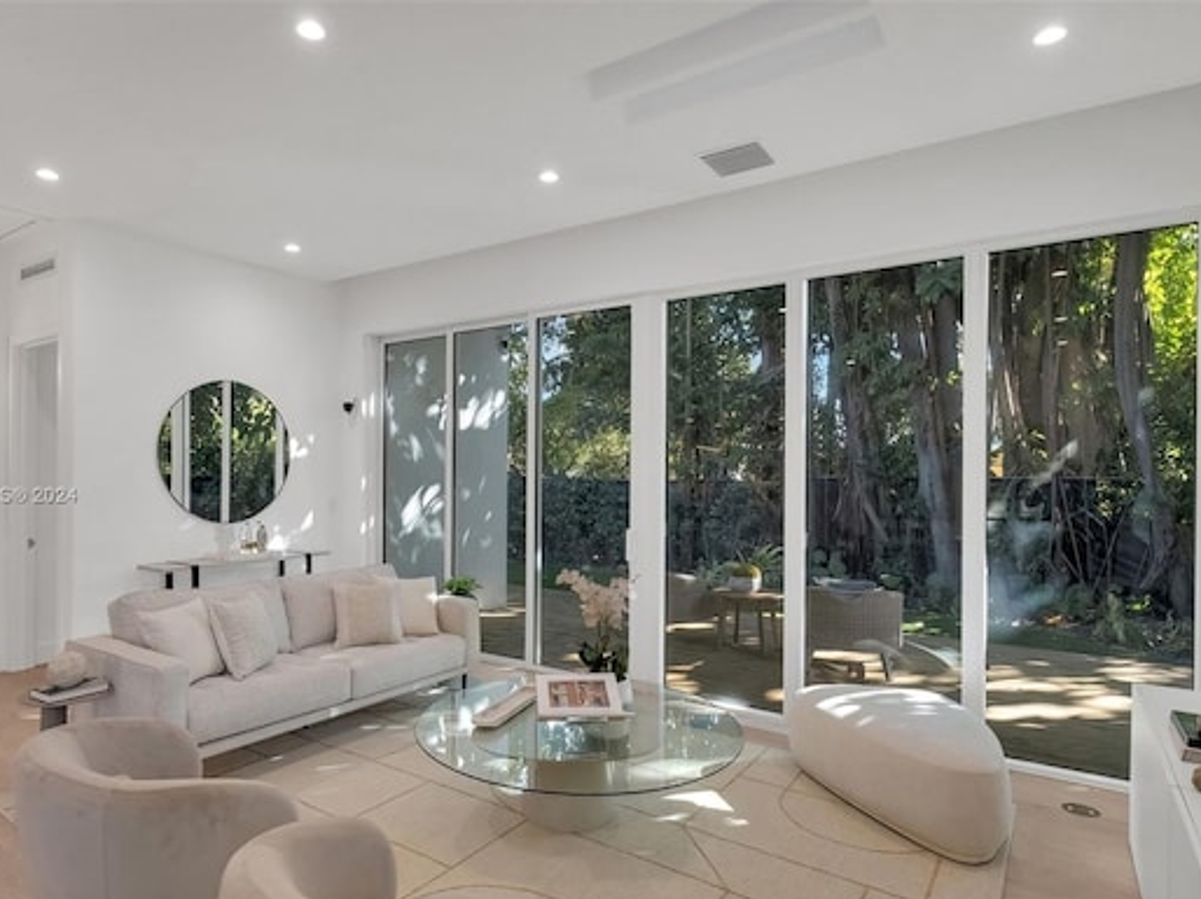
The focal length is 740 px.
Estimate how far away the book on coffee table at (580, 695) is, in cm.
305.3
